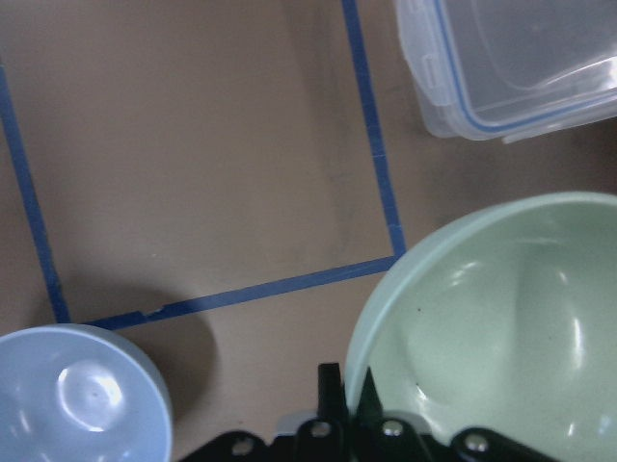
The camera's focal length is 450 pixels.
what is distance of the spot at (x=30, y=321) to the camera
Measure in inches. Estimated at 12.6 inches.
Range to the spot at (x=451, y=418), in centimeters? About 18.5 centimeters from the camera.
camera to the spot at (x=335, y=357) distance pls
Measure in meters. Looks like 0.330 meters.
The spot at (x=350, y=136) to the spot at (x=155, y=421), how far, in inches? Roughly 9.2 inches in a straight line.
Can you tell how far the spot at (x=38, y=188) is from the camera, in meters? 0.308 meters from the camera.
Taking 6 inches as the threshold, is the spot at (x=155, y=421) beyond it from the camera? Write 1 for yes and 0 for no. 1
